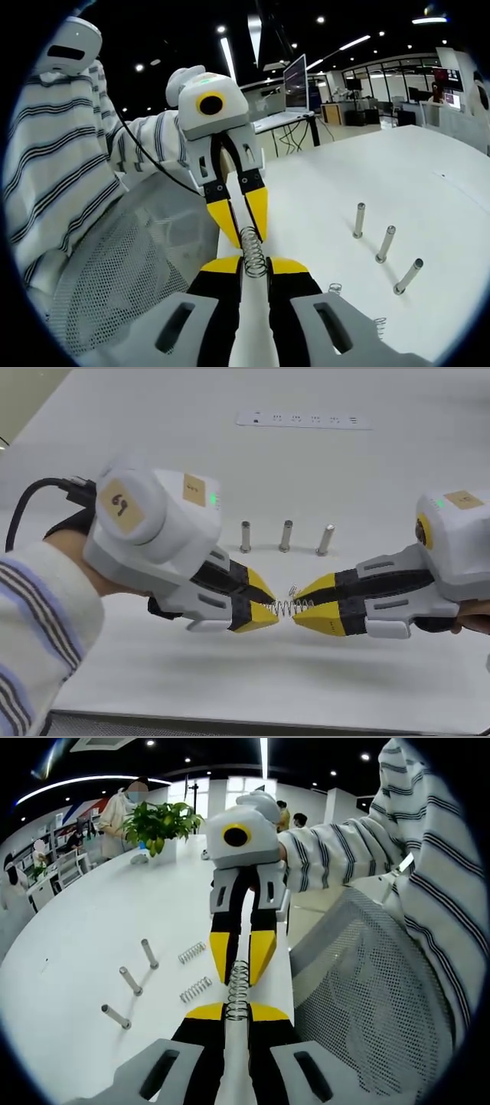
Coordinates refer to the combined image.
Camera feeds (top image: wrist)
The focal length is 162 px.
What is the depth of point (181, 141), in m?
0.26
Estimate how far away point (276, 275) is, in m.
0.08
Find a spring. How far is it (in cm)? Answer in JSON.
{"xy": [253, 250], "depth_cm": 12.3}
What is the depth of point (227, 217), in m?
0.14
